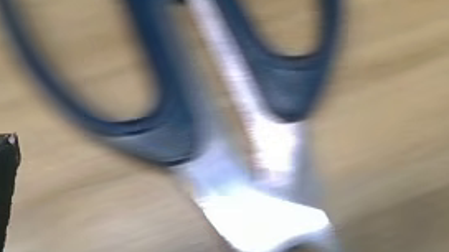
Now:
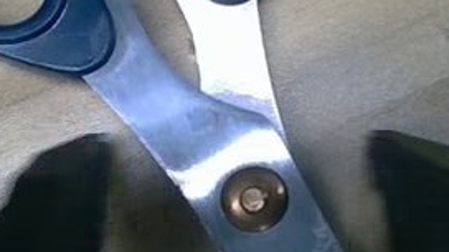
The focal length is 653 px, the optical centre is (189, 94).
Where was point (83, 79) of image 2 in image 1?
[169, 168]
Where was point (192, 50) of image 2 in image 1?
[247, 152]
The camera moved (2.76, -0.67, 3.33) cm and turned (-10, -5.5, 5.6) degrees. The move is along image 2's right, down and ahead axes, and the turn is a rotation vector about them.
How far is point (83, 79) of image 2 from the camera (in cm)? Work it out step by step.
In image 1: (169, 168)
Lens distortion: small
Without the rotation = (169, 168) rotated by (10, 5.5, -5.6) degrees = (233, 52)
Disparity in x = 233 − 83 = 150 px
Pixels from centre = 233 − 189 = 44 px
Depth = (focal length × move right − pixels from centre × move ahead) ÷ disparity = (653 × 2.76 − 44 × 3.33) ÷ 150 = (1802.28 − 146.52) ÷ 150 = 1655.76 ÷ 150 = 11.0 cm
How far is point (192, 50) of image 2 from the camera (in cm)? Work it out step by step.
In image 1: (247, 152)
Lens distortion: small
Without the rotation = (247, 152) rotated by (10, 5.5, -5.6) degrees = (311, 29)
Disparity in x = 311 − 192 = 119 px
Pixels from centre = 311 − 189 = 122 px
Depth = (focal length × move right − pixels from centre × move ahead) ÷ disparity = (653 × 2.76 − 122 × 3.33) ÷ 119 = (1802.28 − 406.26) ÷ 119 = 1396.02 ÷ 119 = 11.7 cm
